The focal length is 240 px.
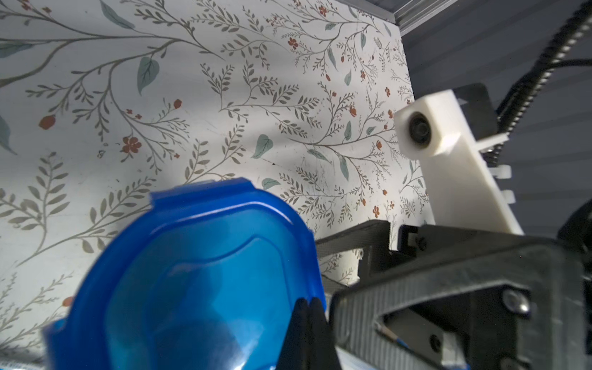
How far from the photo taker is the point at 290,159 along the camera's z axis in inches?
11.22

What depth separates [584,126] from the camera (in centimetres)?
35.8

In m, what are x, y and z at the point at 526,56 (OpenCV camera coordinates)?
(0.400, -0.209, 0.391)

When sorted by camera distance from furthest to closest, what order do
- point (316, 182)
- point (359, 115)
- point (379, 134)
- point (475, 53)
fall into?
1. point (475, 53)
2. point (379, 134)
3. point (359, 115)
4. point (316, 182)

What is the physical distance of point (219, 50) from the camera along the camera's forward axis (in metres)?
0.244

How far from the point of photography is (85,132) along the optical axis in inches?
7.01

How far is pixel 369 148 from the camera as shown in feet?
1.243

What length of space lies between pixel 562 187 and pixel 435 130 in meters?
0.473

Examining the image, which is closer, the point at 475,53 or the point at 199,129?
the point at 199,129

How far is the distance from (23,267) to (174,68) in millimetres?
169

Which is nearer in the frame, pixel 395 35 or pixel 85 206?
pixel 85 206

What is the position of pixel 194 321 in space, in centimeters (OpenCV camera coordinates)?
(-3.2, 4.1, 8.0)

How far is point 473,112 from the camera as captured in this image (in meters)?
0.116

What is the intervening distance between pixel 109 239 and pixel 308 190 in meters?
0.192

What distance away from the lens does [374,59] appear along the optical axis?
414 mm

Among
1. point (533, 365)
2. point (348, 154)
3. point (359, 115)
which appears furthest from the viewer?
point (359, 115)

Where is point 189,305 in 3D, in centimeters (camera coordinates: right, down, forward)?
(-3.3, 3.5, 7.8)

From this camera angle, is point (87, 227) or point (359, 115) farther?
point (359, 115)

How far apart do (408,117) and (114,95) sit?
0.216m

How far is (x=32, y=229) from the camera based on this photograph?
15.9 cm

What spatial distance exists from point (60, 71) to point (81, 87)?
0.014 meters

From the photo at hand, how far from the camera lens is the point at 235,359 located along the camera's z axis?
0.087 m

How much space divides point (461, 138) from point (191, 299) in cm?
13.2
